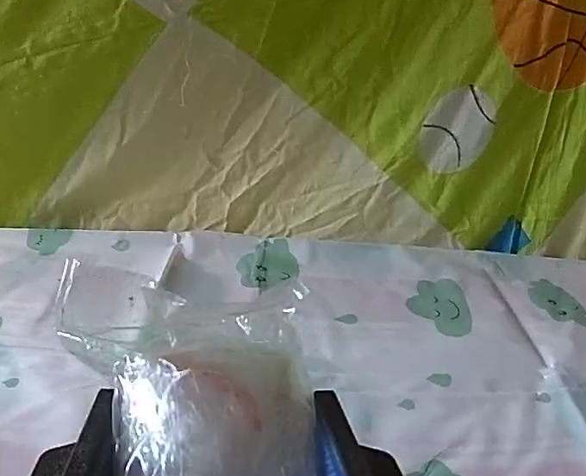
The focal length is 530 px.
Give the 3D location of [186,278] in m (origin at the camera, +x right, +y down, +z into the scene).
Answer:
(-0.071, 0.027, 0.349)

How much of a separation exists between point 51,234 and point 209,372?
0.342 m

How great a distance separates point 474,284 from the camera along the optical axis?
367mm

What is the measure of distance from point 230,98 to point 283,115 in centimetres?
4.1

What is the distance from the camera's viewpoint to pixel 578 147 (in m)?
0.389

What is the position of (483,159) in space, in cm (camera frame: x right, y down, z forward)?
(15.0, -6.2, 39.6)

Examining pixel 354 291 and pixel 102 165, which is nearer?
pixel 354 291

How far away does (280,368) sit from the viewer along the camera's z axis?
11.1cm

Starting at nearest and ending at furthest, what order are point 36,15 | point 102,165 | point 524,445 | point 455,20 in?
1. point 524,445
2. point 36,15
3. point 455,20
4. point 102,165

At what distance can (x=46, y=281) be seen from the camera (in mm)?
334

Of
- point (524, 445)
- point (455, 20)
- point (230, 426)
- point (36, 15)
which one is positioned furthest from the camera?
point (455, 20)

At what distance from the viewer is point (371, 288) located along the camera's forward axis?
13.95 inches

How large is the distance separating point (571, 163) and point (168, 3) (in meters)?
0.334

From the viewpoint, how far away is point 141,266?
0.359 m

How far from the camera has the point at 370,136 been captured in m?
0.393

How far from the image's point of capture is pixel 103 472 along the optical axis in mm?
89

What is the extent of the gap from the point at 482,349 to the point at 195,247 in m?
0.216

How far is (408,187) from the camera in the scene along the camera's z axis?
40.7 centimetres

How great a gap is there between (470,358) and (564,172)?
0.207 m

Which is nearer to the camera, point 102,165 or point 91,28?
point 91,28

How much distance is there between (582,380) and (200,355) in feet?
0.842

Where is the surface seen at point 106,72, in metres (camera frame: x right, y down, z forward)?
(-0.129, -0.119, 0.347)

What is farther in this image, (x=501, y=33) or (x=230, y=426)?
(x=501, y=33)
